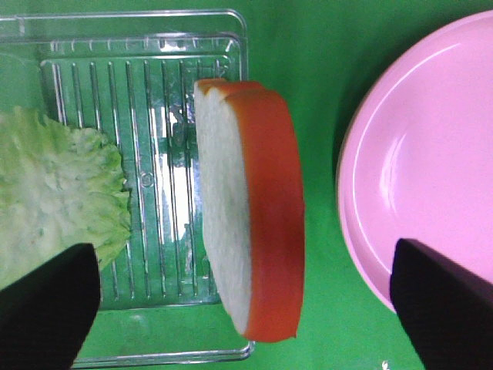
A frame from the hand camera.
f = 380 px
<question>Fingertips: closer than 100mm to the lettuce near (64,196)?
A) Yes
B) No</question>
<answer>B)</answer>
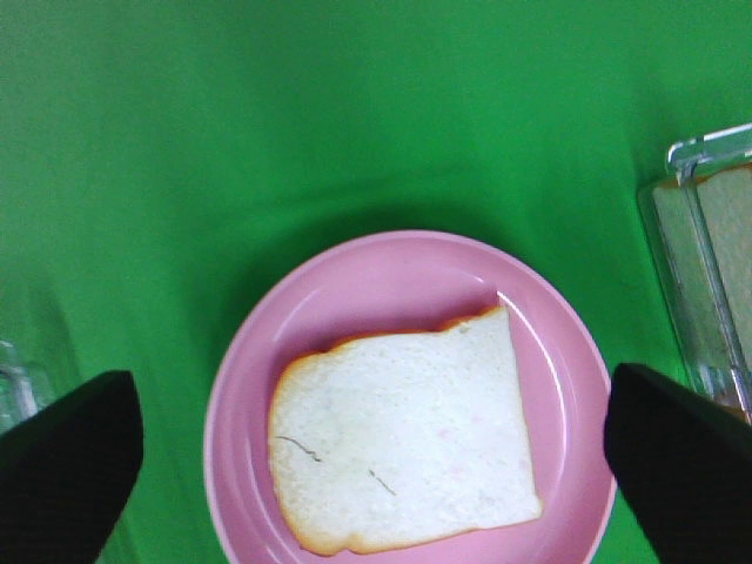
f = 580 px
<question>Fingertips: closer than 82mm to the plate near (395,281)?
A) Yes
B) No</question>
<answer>B)</answer>
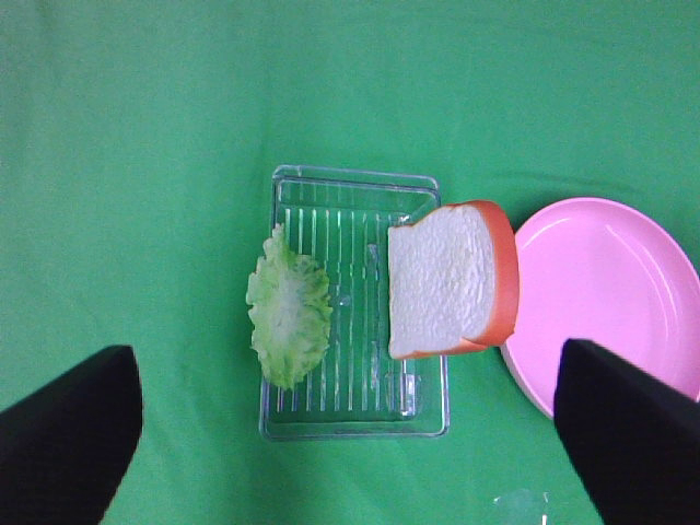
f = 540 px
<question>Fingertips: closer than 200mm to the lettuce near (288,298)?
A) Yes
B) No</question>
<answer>B)</answer>
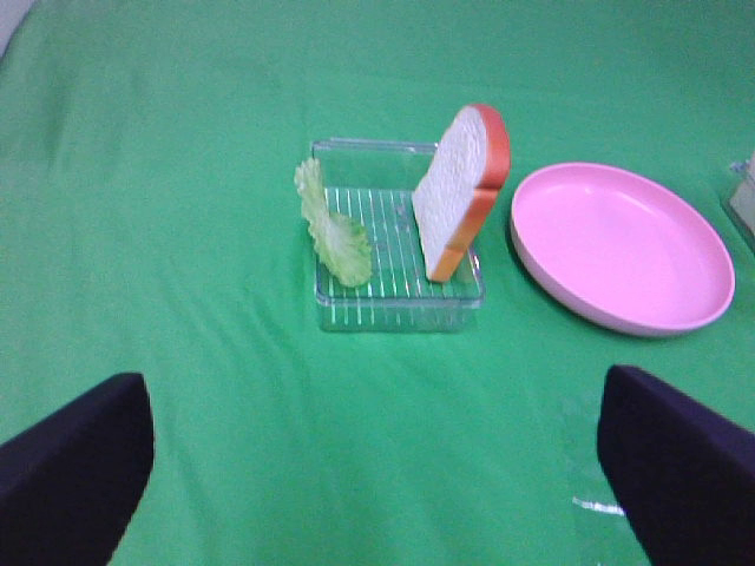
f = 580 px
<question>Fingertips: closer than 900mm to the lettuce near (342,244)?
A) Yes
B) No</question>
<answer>A)</answer>
